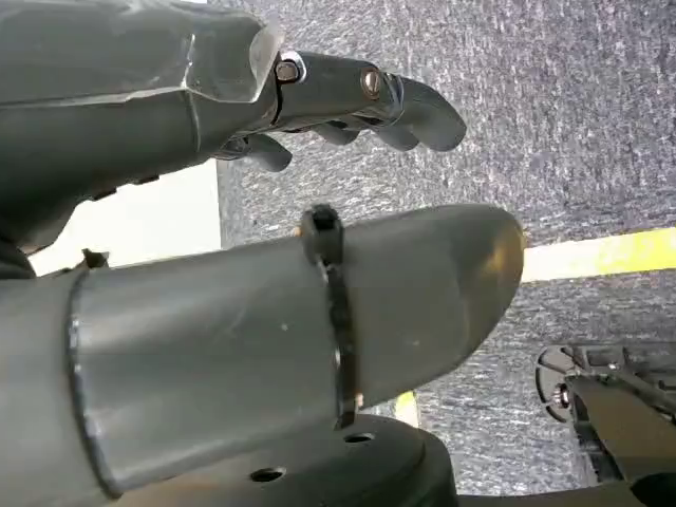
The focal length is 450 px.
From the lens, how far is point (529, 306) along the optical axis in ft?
1.81

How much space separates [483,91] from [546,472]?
48.7cm

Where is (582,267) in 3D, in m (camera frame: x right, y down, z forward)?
(0.277, 0.016, 0.506)

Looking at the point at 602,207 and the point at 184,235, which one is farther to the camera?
the point at 184,235

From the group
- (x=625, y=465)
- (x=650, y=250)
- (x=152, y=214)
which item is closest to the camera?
(x=625, y=465)

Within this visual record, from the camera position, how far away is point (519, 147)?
55.5 cm

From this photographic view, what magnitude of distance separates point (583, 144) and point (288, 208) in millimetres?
531

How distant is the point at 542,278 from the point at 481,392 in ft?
0.58

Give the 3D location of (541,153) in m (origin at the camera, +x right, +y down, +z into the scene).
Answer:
(0.243, -0.120, 0.535)

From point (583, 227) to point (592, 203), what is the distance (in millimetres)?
28

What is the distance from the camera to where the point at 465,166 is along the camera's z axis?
60.8 cm

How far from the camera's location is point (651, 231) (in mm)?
457

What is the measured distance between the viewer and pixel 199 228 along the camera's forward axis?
3.364 feet

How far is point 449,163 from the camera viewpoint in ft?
2.06

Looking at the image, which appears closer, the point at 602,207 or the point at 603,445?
the point at 603,445

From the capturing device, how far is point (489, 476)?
598 mm

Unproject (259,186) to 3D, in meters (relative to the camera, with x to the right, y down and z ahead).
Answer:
(-0.164, -0.141, 0.951)

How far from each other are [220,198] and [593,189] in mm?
795

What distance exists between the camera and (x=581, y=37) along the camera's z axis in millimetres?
501

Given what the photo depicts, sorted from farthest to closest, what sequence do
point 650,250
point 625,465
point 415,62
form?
point 415,62, point 650,250, point 625,465

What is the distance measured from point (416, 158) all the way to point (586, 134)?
233 millimetres

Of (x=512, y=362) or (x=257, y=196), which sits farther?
(x=257, y=196)

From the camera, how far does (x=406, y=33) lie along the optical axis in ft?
2.21
